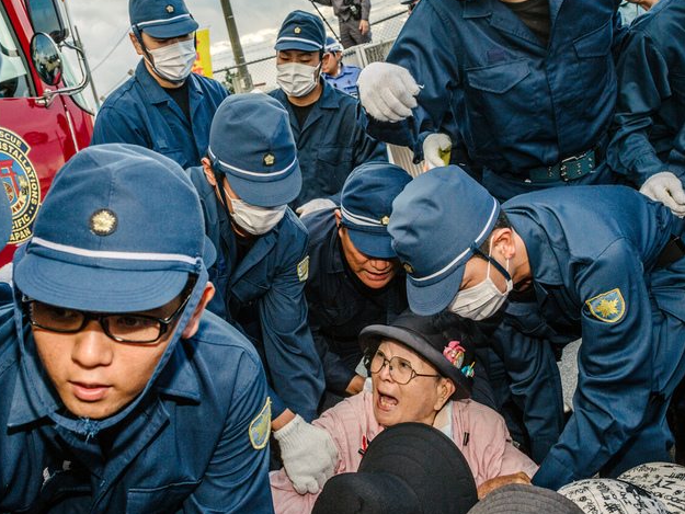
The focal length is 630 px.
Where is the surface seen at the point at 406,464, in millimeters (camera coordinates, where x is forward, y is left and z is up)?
(2252, -226, -737)

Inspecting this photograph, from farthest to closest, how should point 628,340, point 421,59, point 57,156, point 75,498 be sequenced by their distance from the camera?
1. point 57,156
2. point 421,59
3. point 628,340
4. point 75,498

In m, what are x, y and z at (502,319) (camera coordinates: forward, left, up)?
(2.68, -0.68, -0.26)

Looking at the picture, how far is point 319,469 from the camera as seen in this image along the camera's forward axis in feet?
8.30

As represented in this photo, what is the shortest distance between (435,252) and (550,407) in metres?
1.07

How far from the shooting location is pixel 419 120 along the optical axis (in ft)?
8.69

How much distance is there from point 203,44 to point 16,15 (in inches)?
196

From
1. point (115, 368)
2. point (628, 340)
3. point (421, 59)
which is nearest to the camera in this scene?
point (115, 368)

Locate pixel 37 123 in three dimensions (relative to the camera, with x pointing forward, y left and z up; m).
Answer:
(3.04, 1.47, 0.64)

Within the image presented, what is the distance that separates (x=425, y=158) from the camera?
284 centimetres

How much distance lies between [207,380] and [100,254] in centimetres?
59

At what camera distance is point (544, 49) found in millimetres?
2564

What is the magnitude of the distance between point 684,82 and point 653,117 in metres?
0.23

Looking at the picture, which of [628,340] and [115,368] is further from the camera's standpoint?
[628,340]

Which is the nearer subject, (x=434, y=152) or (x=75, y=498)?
(x=75, y=498)

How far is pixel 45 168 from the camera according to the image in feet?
9.75

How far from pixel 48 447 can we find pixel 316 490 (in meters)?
1.22

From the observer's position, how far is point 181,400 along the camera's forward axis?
1696 millimetres

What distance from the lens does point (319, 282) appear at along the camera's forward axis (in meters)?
3.28

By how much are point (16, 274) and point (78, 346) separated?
193 millimetres

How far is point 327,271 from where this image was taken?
3261 mm

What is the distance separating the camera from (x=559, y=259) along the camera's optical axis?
227 centimetres

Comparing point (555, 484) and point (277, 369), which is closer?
point (555, 484)
